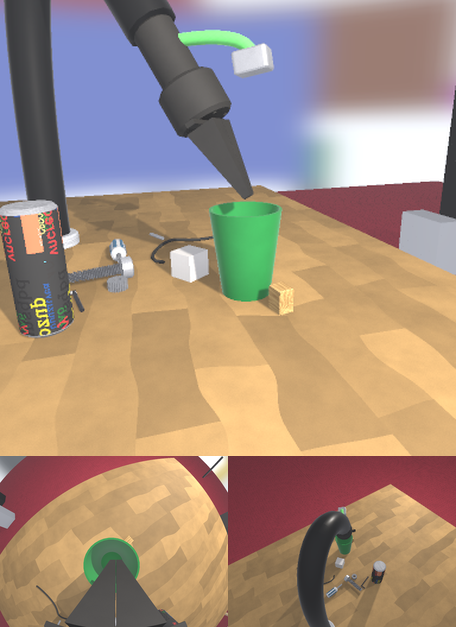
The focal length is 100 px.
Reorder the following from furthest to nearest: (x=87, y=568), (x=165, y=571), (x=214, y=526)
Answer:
(x=214, y=526), (x=165, y=571), (x=87, y=568)

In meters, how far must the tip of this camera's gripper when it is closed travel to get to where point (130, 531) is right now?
0.152

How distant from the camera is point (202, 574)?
0.243 metres

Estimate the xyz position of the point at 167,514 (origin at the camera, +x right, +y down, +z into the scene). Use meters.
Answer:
(0.176, -0.088, 0.276)

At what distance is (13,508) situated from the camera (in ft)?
3.500

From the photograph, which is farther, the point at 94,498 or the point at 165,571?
the point at 94,498

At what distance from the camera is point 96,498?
0.280 metres

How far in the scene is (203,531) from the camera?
0.271 meters

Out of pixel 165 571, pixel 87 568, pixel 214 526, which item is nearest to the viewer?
pixel 87 568

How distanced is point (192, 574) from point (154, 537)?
195mm

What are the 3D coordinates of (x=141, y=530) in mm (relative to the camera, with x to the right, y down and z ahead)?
(76, -32, 265)

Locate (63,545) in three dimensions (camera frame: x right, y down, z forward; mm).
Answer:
(-146, 10, 255)

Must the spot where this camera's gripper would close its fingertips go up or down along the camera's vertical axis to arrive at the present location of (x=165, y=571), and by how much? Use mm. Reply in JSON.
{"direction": "down", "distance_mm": 59}

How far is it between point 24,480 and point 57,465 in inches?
37.08

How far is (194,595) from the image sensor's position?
23.1 centimetres

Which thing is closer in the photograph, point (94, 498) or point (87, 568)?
point (87, 568)

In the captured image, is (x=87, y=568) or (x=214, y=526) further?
(x=214, y=526)

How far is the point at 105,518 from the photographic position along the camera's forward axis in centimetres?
26.9

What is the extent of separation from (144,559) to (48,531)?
11.85 inches

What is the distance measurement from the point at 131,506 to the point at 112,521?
76 mm

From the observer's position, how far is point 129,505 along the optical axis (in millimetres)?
277

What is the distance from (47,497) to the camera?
1.084 m

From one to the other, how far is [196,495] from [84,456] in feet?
6.184

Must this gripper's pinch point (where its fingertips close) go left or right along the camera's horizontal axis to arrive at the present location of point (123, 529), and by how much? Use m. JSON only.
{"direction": "right", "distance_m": 0.024}

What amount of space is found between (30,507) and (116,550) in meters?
1.648

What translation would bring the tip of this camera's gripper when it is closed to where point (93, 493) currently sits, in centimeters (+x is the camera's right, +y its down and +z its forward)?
(-7.0, -18.1, 15.3)

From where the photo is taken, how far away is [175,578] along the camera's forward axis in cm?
24.3
